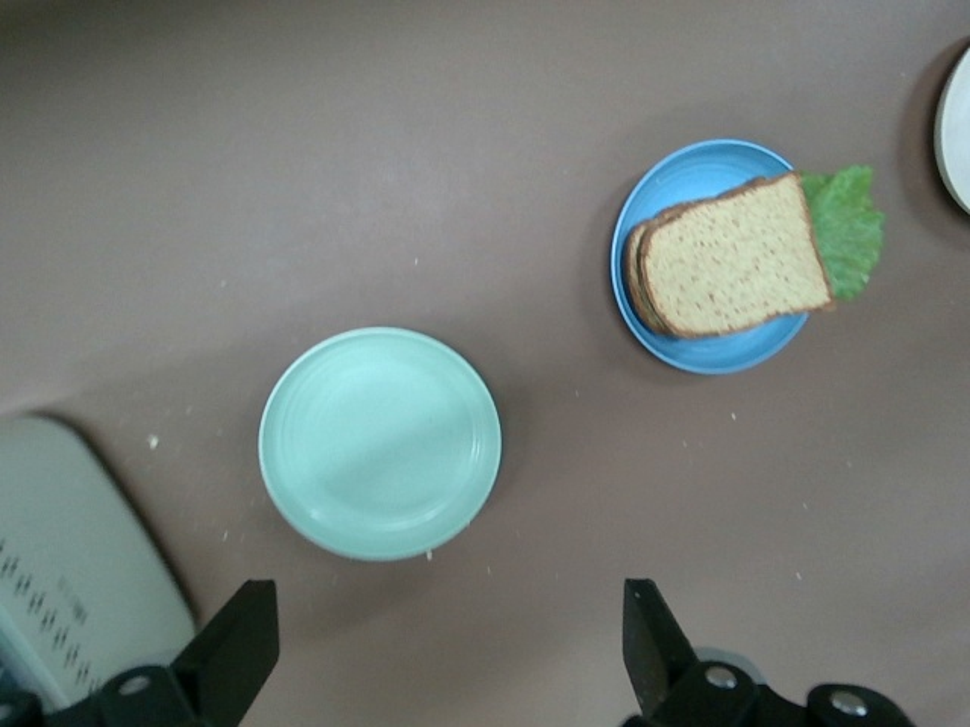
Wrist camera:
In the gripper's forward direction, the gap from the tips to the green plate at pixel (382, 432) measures 336 mm.
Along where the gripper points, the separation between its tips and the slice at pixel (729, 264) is 321 mm.
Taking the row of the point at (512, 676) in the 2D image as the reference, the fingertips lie above it.
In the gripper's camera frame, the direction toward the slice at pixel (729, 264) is up.
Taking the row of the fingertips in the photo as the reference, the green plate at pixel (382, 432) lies above it.
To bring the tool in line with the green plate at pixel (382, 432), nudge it left.
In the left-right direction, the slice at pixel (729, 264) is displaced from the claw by 203 mm to the right.
